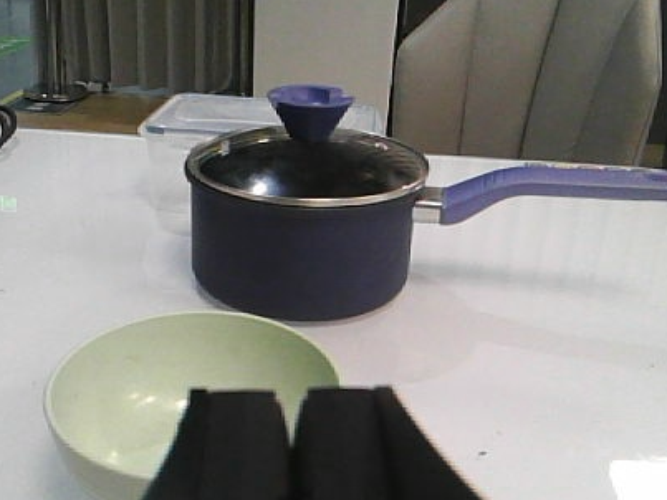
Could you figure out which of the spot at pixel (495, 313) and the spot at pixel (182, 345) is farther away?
The spot at pixel (495, 313)
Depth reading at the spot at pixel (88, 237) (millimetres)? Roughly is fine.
~656 mm
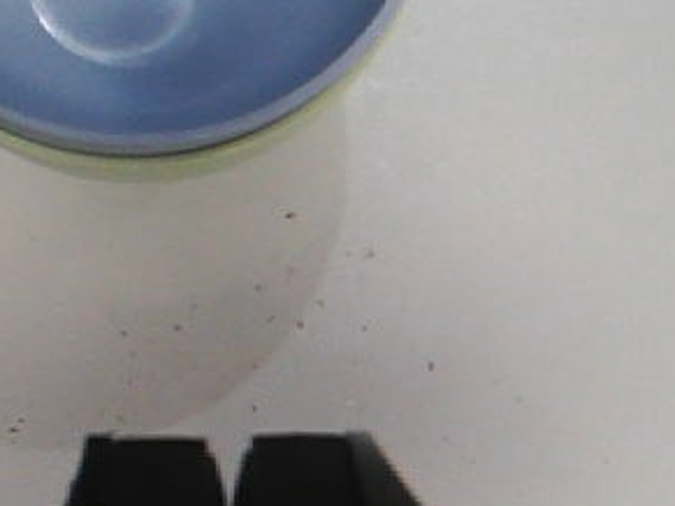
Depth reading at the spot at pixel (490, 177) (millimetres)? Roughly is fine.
~317 mm
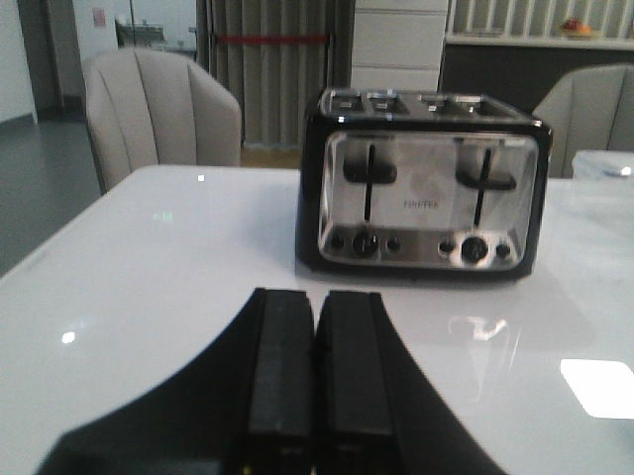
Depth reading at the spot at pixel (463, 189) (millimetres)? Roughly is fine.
~503 mm
